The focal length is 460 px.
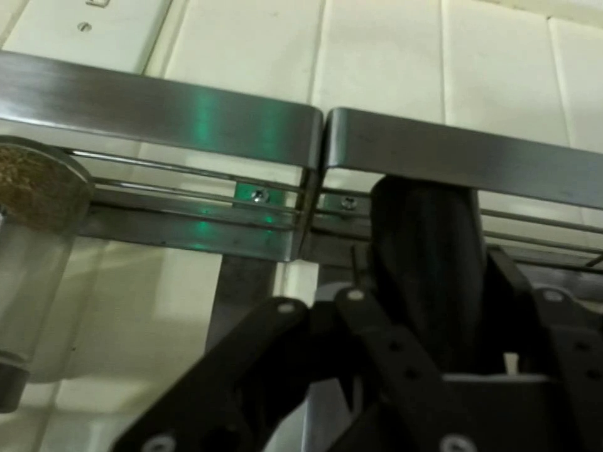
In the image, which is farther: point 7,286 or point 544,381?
point 7,286

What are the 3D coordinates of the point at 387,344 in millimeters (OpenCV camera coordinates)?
(18, 25, 96)

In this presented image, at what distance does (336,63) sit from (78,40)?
0.143 metres

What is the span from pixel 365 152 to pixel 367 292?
1.89 inches

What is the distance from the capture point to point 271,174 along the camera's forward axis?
0.240 metres

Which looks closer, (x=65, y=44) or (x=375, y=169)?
(x=375, y=169)

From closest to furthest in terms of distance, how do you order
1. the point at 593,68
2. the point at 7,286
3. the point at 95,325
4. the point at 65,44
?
1. the point at 7,286
2. the point at 95,325
3. the point at 65,44
4. the point at 593,68

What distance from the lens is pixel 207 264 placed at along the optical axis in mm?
216

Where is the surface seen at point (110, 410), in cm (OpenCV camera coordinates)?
(-7.4, 7.2, 18.7)

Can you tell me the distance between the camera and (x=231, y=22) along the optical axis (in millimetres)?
285

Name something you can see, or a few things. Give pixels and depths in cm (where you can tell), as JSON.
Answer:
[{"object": "glass jar labelled Thyme", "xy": [12, 252]}, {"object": "dark cylindrical jar", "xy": [428, 252], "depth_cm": 13.7}]

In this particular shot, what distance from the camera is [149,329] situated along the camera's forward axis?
20.1 cm

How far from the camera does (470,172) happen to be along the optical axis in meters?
0.149

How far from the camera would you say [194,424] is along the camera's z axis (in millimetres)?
84

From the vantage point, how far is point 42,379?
0.621ft

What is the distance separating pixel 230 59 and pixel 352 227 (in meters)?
0.128

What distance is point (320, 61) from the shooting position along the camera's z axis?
0.918ft

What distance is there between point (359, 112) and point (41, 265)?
0.123 m
